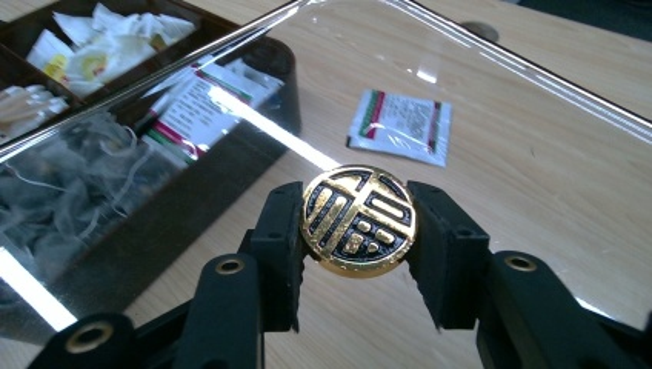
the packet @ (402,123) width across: 0.082 m.
